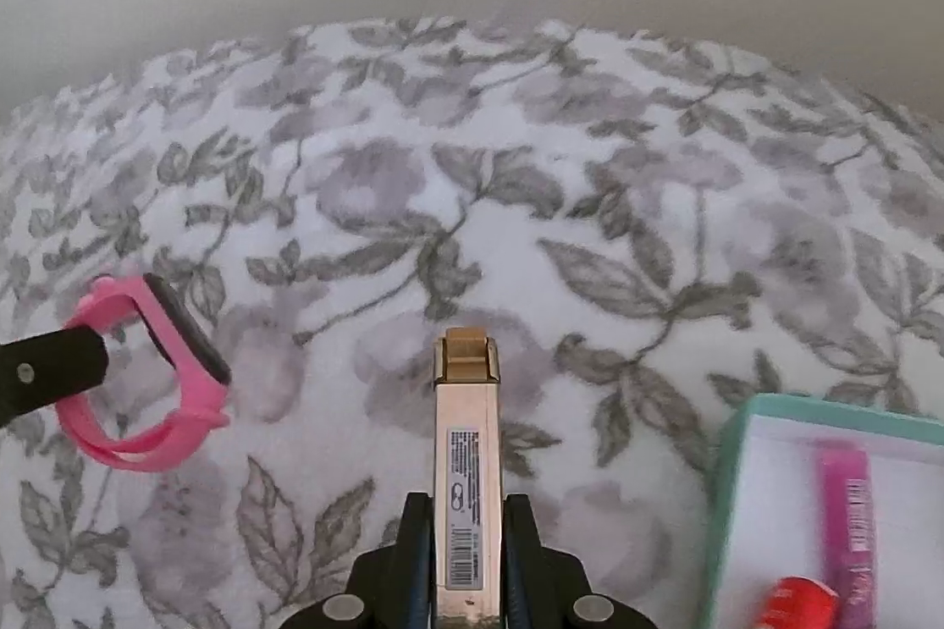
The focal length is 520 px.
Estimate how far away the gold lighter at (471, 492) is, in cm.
10.9
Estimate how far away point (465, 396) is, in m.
0.12
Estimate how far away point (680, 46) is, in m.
0.28
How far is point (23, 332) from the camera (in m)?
0.24
